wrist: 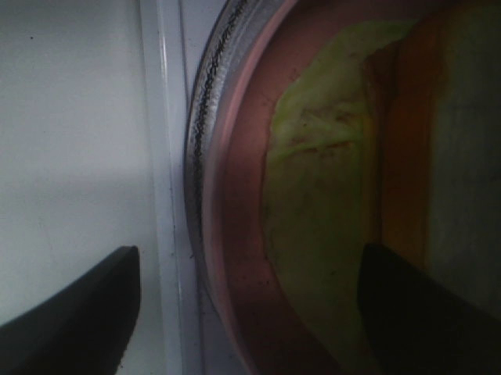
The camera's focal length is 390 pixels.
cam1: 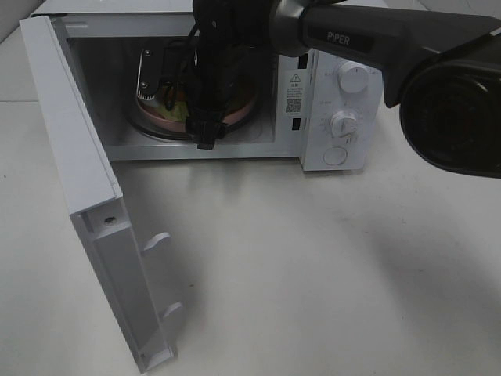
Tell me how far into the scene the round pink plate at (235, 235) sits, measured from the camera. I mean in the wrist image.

The round pink plate at (235, 235) appears at a camera distance of 5.9 inches.

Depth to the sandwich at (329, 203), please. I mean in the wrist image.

From where the picture was taken, the sandwich at (329, 203) is about 6.2 inches away.

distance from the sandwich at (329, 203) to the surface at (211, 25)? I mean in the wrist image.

Taking depth into account, the sandwich at (329, 203) and the surface at (211, 25) are 3.3 inches apart.

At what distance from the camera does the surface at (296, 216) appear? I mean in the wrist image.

The camera sees the surface at (296, 216) at a depth of 6.2 inches.

